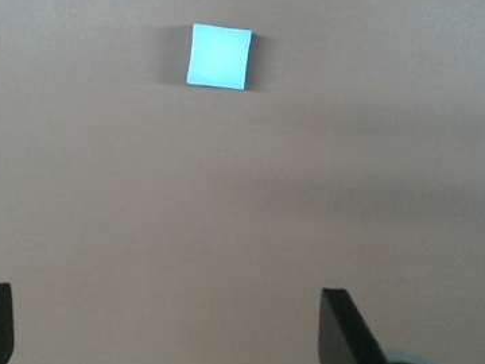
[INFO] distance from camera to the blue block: 53.6 centimetres.
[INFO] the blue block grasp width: 5.8 centimetres.
